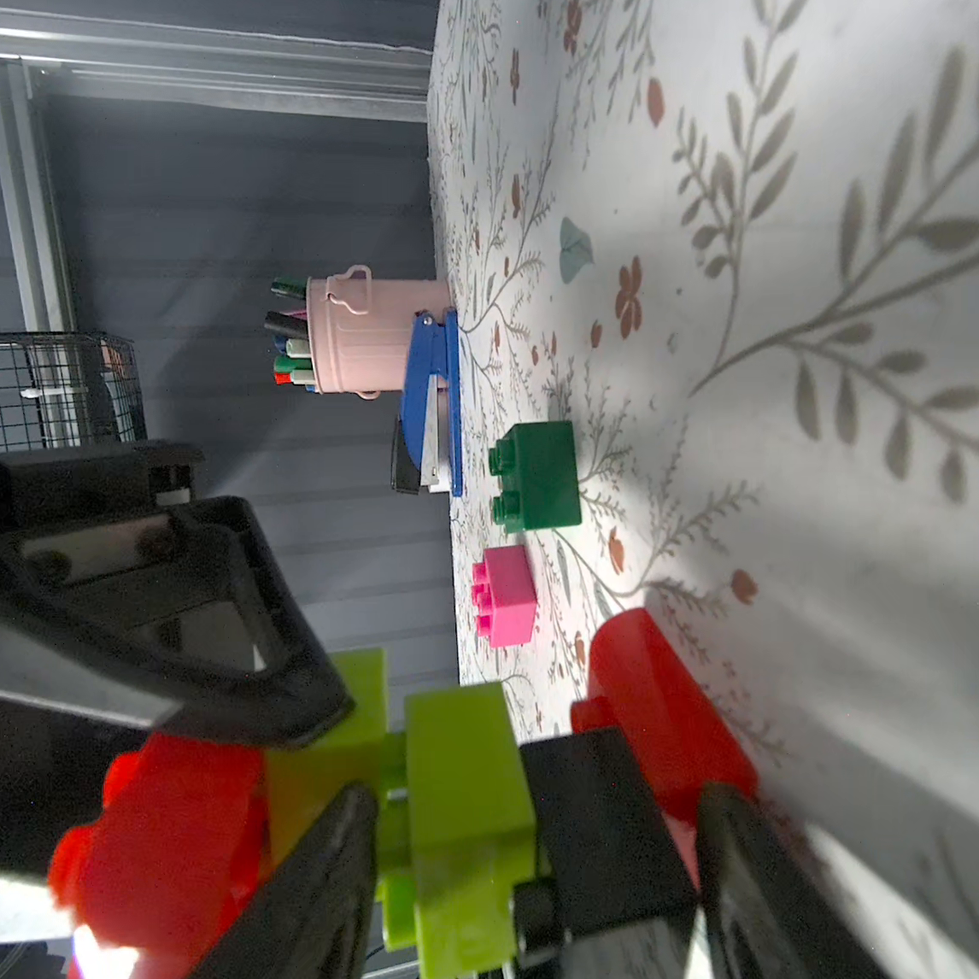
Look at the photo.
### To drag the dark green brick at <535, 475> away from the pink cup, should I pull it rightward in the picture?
yes

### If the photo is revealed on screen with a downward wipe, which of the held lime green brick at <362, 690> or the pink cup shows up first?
the pink cup

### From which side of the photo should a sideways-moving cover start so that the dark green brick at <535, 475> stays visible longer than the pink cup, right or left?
left

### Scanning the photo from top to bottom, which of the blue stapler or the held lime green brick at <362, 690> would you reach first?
the blue stapler

